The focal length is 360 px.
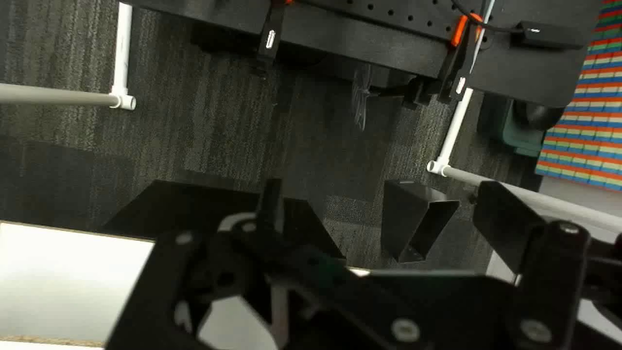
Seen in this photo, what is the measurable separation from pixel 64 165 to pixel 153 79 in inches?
14.54

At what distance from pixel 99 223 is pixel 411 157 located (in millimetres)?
1048

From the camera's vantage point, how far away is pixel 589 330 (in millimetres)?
79

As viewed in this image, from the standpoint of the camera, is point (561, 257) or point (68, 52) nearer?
point (561, 257)

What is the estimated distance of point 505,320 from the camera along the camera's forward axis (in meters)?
0.07

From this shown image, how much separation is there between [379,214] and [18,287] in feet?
3.27

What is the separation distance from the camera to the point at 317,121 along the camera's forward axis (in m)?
1.17

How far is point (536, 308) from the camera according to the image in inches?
2.85

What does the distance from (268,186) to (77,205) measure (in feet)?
3.91

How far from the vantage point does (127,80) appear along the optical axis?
1050 millimetres

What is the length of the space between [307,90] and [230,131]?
27.7 centimetres

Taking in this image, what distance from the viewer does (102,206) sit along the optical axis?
3.653 feet

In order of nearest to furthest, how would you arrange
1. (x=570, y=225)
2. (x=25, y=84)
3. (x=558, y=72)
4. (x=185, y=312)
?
(x=185, y=312), (x=570, y=225), (x=558, y=72), (x=25, y=84)

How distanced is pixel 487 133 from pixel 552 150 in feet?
0.69

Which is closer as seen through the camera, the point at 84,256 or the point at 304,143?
the point at 84,256

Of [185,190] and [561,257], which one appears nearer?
[561,257]

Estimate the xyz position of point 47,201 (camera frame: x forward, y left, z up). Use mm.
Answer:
(1081, 802, -74)

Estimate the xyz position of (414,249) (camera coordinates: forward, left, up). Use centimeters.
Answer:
(121.9, -34.8, -25.0)

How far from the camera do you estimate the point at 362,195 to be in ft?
4.10

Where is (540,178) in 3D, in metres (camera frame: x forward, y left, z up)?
(1.368, -0.873, -0.008)

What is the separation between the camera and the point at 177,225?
2.574ft

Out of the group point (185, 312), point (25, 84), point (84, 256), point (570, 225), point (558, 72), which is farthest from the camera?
point (25, 84)

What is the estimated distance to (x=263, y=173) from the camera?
117.4 centimetres
